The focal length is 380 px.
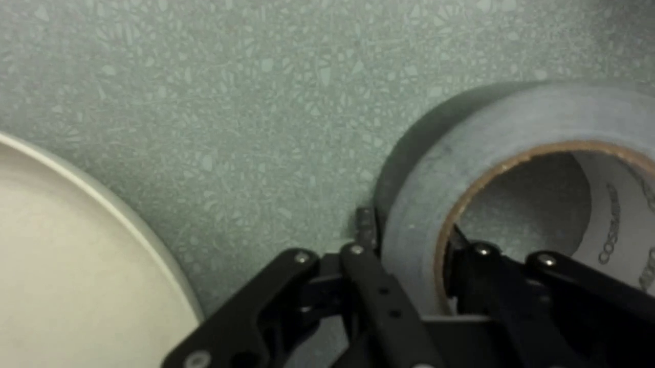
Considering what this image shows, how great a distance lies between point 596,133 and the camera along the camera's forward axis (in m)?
0.107

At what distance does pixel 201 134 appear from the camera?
0.176 metres

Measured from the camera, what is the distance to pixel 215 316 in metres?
0.095

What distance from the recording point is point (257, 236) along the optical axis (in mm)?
188

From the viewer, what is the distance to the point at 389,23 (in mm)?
157

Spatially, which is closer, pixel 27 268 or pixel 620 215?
pixel 620 215

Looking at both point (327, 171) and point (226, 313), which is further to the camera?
point (327, 171)

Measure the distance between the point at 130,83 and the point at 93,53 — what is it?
0.020 metres

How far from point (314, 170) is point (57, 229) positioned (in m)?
0.134

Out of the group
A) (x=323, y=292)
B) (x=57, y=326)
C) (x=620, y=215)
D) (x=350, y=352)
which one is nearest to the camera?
(x=350, y=352)

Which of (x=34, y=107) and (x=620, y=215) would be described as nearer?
(x=620, y=215)

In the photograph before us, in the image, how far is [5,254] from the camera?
0.195m

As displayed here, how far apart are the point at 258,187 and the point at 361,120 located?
0.191 ft

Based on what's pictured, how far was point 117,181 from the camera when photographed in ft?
0.611

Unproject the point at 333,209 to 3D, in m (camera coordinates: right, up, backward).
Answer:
(0.002, -0.011, -0.181)

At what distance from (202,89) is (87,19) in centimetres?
5.8

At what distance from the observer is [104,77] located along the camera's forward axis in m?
0.173

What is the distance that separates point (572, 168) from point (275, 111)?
135 millimetres

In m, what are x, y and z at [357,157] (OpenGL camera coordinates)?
(0.013, 0.013, -0.173)

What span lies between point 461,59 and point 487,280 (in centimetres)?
9.7

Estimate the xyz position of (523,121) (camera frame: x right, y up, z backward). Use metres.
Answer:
(0.056, 0.019, -0.109)

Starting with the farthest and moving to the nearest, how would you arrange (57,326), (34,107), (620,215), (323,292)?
(57,326)
(34,107)
(620,215)
(323,292)

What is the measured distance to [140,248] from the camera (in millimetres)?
186
